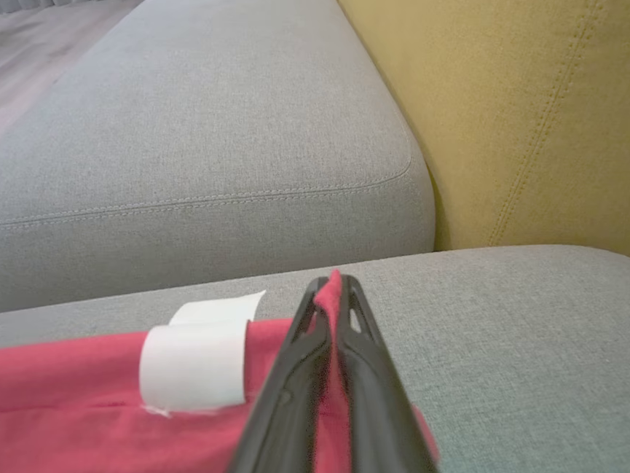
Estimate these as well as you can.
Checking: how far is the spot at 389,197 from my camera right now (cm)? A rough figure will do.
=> 39 cm
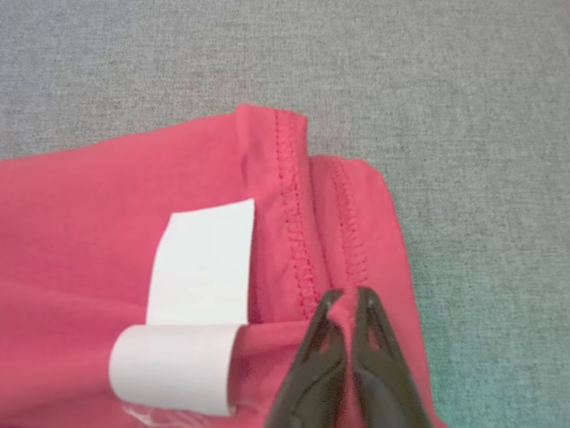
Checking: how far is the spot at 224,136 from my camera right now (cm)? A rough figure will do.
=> 13 cm
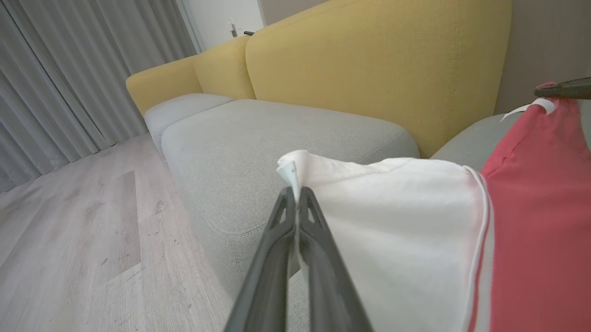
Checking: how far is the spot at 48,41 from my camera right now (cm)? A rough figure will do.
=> 208 cm
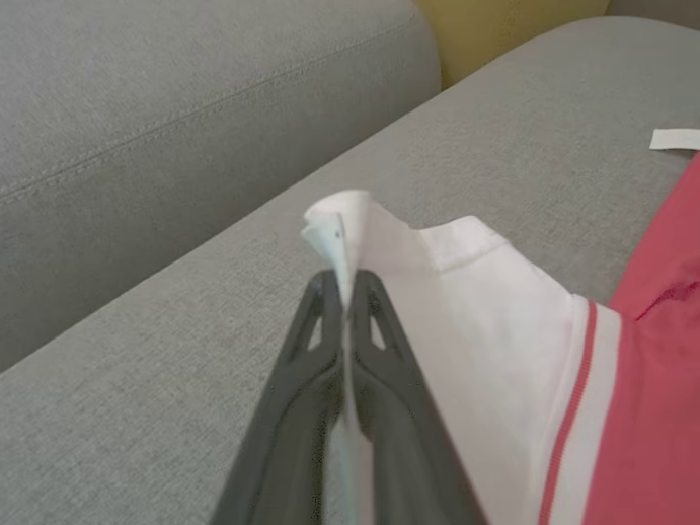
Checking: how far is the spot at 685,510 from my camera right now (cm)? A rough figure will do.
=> 15 cm
